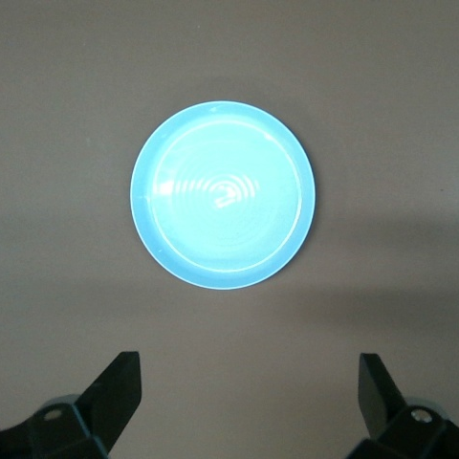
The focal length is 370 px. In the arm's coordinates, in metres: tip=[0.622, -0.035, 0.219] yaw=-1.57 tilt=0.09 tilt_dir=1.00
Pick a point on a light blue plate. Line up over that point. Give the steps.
Light blue plate: at (224, 181)
Spot straight below the gripper: (279, 284)
Gap right in the picture ~ -0.054 m
Gap up in the picture ~ 0.108 m
Picture right, in the arm's axes = (cos(yaw), sin(yaw)) = (cos(-1.57), sin(-1.57)) = (0.001, -1.000)
Picture up, in the arm's axes = (-sin(yaw), cos(yaw)) = (1.000, 0.001)
Move = gap right * picture right + gap up * picture up = -0.054 * (0.001, -1.000) + 0.108 * (1.000, 0.001) = (0.108, 0.054) m
Goal = tip + move = (0.622, -0.035) + (0.108, 0.054) = (0.730, 0.019) m
Distance to move = sqrt(0.108**2 + 0.054**2) = 0.121 m
Lined up already (within 0.02 m)? 0.121 >= 0.02, so no
